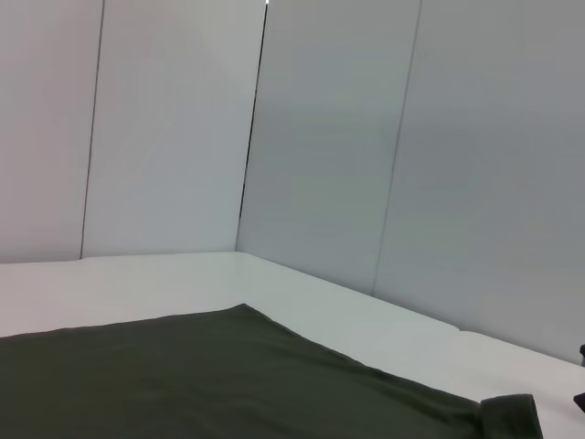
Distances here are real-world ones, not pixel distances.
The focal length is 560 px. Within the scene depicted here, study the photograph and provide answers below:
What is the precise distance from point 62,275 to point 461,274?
0.655 meters

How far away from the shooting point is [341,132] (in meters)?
1.104

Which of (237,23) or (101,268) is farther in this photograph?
(237,23)

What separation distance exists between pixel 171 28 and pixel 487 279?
0.733 metres

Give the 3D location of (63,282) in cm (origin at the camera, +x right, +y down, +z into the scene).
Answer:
(-34.2, 9.1, 86.2)

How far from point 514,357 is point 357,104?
1.753 ft

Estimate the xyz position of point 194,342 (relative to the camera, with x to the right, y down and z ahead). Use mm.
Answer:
(-113, 147, 687)

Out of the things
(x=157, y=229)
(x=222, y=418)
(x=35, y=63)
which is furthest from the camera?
(x=157, y=229)

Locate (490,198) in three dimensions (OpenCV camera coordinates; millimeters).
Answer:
(332, -39, 912)

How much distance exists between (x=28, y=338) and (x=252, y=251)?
670 mm

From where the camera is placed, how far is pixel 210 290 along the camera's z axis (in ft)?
3.074

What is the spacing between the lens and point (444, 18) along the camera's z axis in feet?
3.161

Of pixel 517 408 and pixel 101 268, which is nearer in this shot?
pixel 517 408

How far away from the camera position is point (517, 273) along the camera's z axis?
2.910ft

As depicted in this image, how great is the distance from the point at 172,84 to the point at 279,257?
0.422 meters

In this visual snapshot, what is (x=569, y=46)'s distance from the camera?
83.5 centimetres

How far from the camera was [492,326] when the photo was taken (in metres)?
0.916

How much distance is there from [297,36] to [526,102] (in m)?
0.506

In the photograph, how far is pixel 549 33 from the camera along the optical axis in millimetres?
853

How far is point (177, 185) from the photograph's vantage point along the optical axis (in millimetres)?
1144

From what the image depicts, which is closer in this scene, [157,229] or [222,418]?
[222,418]

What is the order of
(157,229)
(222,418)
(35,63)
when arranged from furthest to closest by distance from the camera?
1. (157,229)
2. (35,63)
3. (222,418)

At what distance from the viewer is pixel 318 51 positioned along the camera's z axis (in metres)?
1.140
